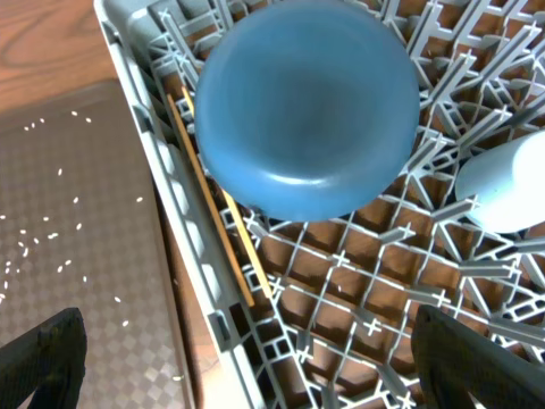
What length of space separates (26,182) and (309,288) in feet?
1.141

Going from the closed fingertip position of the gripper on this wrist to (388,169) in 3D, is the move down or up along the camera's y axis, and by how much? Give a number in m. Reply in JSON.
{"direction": "up", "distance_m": 0.061}

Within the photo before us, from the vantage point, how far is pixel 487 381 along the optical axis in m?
0.066

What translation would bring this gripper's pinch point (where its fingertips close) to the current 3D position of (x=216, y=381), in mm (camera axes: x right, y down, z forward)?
(-51, 141, 268)

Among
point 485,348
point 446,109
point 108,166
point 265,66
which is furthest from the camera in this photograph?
point 108,166

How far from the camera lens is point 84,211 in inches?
15.89

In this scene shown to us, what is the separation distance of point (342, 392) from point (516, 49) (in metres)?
0.344

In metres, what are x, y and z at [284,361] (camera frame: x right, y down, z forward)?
(0.011, 0.149, 0.351)

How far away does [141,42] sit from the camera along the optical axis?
0.398 m

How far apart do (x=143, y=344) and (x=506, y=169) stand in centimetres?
36.1

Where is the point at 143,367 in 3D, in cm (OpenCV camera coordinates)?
(-13.2, 16.7, 36.9)

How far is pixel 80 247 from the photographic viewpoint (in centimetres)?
39.7

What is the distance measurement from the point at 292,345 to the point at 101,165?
0.286 metres

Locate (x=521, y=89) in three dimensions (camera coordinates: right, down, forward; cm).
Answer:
(24.0, -11.1, 36.6)

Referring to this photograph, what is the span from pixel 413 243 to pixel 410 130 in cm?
12.2

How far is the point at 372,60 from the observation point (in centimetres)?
28.9

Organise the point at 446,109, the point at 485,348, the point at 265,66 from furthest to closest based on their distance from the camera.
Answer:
the point at 446,109 → the point at 265,66 → the point at 485,348

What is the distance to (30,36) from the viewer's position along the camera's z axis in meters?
0.456

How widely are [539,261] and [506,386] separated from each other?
34.5 centimetres

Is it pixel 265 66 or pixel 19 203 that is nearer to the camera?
pixel 265 66

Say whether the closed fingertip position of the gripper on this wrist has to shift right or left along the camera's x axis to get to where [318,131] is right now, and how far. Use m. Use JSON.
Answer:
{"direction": "right", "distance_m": 0.040}

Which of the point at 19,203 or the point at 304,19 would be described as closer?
the point at 304,19

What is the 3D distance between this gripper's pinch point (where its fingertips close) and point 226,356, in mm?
193

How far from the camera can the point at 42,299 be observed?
1.281ft

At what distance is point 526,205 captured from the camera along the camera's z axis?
277 mm

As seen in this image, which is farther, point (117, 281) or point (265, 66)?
point (117, 281)

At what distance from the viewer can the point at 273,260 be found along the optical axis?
1.221 ft
